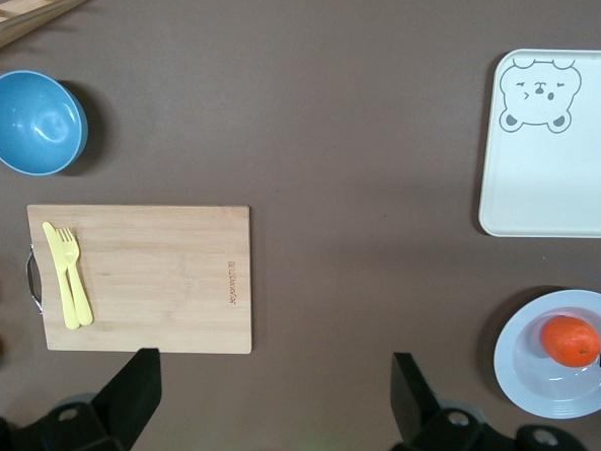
When pixel <29, 47> and the plate at <521, 373> are compared by camera distance, the farther is the plate at <521, 373>.
Of the two, pixel <323, 7> and pixel <442, 273>, the one nearest the camera is pixel <323, 7>.
The estimated distance from pixel <289, 241> to the plate at <521, 373> is forty-four centimetres.
